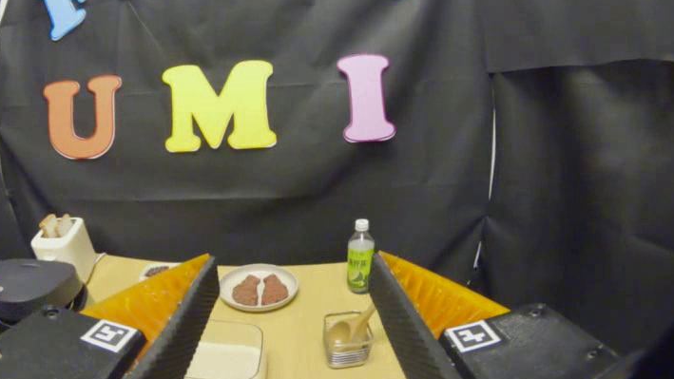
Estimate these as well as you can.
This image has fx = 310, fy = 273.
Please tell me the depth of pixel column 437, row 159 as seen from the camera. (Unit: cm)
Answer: Measured from the camera, pixel column 437, row 159 is 100.0 cm away.
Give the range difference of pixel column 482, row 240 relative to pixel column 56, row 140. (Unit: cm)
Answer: With pixel column 56, row 140 set to zero depth, pixel column 482, row 240 sits at 41.8 cm.
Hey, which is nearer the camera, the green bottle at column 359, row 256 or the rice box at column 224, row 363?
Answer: Between the green bottle at column 359, row 256 and the rice box at column 224, row 363, the one closer to the camera is the rice box.
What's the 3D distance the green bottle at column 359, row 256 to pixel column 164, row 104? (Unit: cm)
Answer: Straight-line distance, the green bottle at column 359, row 256 to pixel column 164, row 104: 76.1 cm.
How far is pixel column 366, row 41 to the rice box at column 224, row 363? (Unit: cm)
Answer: In the real scene, pixel column 366, row 41 and the rice box at column 224, row 363 are separated by 106.9 cm, point to point.
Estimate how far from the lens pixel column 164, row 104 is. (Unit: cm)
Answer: The distance between the lens and pixel column 164, row 104 is 80.6 cm.
